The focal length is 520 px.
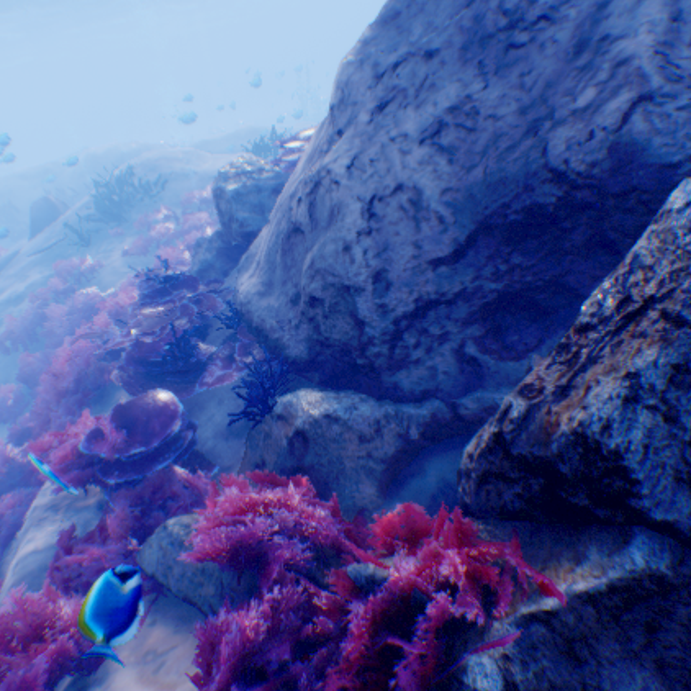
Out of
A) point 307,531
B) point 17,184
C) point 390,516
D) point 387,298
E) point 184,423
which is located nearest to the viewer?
point 390,516

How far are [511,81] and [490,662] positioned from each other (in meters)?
4.21

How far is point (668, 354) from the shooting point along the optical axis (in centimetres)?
258

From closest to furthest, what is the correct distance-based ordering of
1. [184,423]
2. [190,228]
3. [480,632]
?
[480,632]
[184,423]
[190,228]

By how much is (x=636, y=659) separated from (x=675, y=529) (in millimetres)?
624

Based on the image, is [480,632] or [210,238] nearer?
[480,632]

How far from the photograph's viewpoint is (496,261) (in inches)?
189

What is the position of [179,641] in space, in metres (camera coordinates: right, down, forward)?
(-1.30, 2.26, 4.03)

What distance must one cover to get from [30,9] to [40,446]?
149ft

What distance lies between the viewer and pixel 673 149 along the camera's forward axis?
355 cm

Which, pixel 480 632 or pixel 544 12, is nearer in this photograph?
pixel 480 632

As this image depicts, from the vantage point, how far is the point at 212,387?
22.6ft

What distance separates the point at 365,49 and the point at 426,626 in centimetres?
533

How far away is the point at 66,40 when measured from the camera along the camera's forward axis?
191 feet

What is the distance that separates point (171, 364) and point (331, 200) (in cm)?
321

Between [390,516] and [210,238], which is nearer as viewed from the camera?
[390,516]

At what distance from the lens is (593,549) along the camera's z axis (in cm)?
286

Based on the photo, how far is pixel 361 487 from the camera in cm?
469

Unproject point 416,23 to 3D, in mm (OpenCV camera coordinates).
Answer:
(692, -3246, 5216)

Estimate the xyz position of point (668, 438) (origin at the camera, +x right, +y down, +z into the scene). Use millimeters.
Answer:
(1454, 411, 2602)

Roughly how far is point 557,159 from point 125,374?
600 centimetres

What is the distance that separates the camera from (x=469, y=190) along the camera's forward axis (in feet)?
15.5

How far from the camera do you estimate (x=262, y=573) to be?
3540 mm
